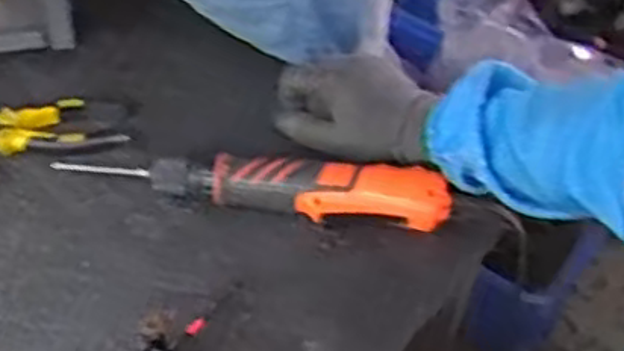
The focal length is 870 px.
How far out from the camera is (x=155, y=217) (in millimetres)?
676

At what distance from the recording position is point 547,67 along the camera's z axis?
1.429 meters

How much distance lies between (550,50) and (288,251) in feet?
2.892

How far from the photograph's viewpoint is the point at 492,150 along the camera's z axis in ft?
2.046

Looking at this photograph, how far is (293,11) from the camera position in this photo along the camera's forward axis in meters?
0.732

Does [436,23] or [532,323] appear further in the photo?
[436,23]

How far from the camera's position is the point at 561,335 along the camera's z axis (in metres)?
1.496

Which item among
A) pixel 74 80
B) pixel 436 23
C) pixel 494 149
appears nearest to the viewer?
pixel 494 149

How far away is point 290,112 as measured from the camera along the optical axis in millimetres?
729

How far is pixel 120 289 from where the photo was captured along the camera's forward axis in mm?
638

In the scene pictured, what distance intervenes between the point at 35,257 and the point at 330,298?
0.224 m

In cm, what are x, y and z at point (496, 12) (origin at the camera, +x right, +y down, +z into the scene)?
(28.9, -25.6, 139.8)

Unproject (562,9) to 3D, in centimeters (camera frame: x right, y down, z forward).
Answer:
(48.7, -32.3, 174.0)

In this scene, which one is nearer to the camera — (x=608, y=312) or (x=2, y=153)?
(x=2, y=153)

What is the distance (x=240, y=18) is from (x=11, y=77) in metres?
0.212

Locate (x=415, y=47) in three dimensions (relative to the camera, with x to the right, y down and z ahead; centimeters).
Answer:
(16.9, -21.0, 144.9)

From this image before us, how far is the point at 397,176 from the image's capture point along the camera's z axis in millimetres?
667

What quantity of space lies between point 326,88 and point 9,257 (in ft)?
0.926

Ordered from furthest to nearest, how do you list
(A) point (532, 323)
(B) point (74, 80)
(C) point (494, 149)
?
(A) point (532, 323)
(B) point (74, 80)
(C) point (494, 149)

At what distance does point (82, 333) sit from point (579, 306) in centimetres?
106.5

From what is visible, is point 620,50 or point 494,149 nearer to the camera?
point 494,149

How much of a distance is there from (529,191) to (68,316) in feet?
1.121

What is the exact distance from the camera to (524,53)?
4.653ft
